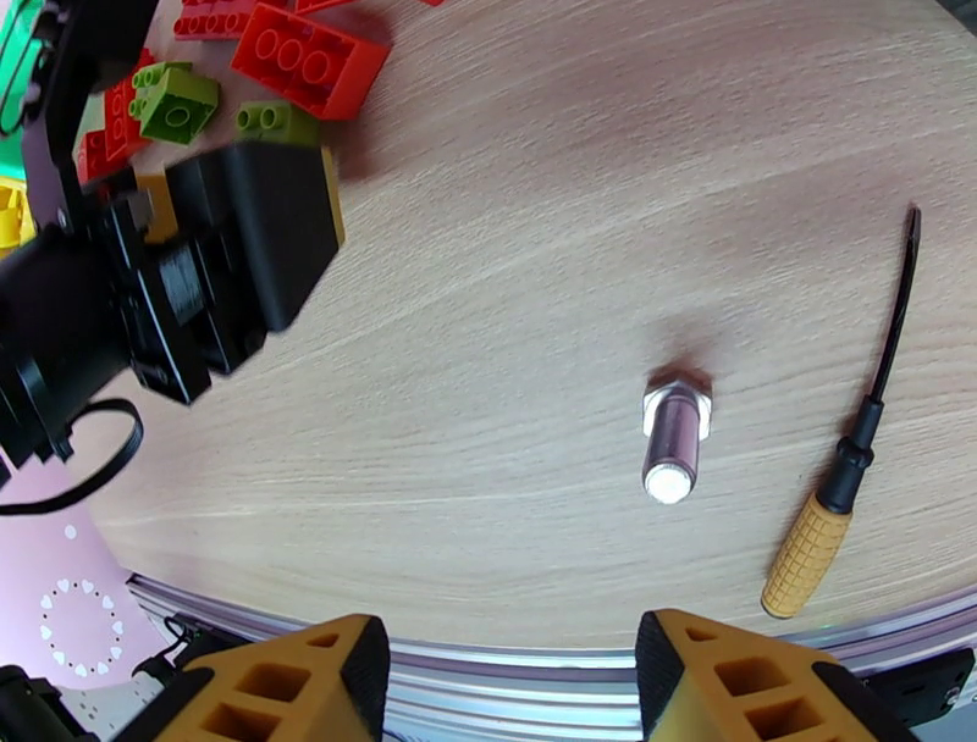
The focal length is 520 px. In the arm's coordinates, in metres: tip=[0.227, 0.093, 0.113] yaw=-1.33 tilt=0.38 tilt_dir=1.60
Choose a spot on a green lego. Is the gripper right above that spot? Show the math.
Green lego: pixel (280, 122)
Going straight down, the gripper lands at: (619, 412)
Gap right in the image ≈ -0.123 m
Gap up in the image ≈ 0.110 m
Image right, in the arm's axes = (cos(yaw), sin(yaw)) = (cos(-1.33), sin(-1.33)) = (0.238, -0.971)
Image up, in the arm's axes = (-sin(yaw), cos(yaw)) = (0.971, 0.238)
Move = gap right × image right + gap up × image up = -0.123 × (0.238, -0.971) + 0.110 × (0.971, 0.238) = (0.078, 0.146) m
New position = tip + move = (0.227, 0.093) + (0.078, 0.146) = (0.305, 0.239) m
Distance to move = √(0.078² + 0.146²) = 0.166 m
Lined up (within 0.02 m)? 0.166 ≥ 0.02, so no
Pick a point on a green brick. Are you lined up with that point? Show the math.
Green brick: pixel (177, 106)
Going straight down, the gripper lands at: (619, 412)
Gap right in the image ≈ -0.193 m
Gap up in the image ≈ 0.134 m
Image right, in the arm's axes = (cos(yaw), sin(yaw)) = (cos(-1.33), sin(-1.33)) = (0.238, -0.971)
Image up, in the arm's axes = (-sin(yaw), cos(yaw)) = (0.971, 0.238)
Move = gap right × image right + gap up × image up = -0.193 × (0.238, -0.971) + 0.134 × (0.971, 0.238) = (0.084, 0.219) m
New position = tip + move = (0.227, 0.093) + (0.084, 0.219) = (0.311, 0.312) m
Distance to move = √(0.084² + 0.219²) = 0.235 m
Lined up (within 0.02 m)? 0.235 ≥ 0.02, so no
